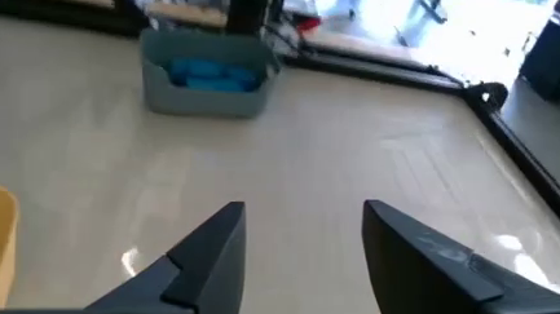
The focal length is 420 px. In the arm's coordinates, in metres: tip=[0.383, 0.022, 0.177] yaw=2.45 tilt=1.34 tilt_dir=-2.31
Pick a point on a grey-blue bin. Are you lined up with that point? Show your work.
Grey-blue bin: pixel (210, 100)
Going straight down, the gripper lands: below the picture
Gap right in the picture ≈ -0.051 m
Gap up in the picture ≈ 0.331 m
Picture right, in the arm's axes = (cos(yaw), sin(yaw)) = (cos(2.45), sin(2.45)) = (-0.770, 0.638)
Picture up, in the arm's axes = (-sin(yaw), cos(yaw)) = (-0.638, -0.770)
Move = gap right · picture right + gap up · picture up = -0.051 · (-0.770, 0.638) + 0.331 · (-0.638, -0.770) = (-0.172, -0.287) m
New position = tip + move = (0.383, 0.022) + (-0.172, -0.287) = (0.211, -0.265) m
Length of the move = √((-0.172)² + (-0.287)²) = 0.335 m
Lined up (within 0.02 m)? 0.335 ≥ 0.02, so no
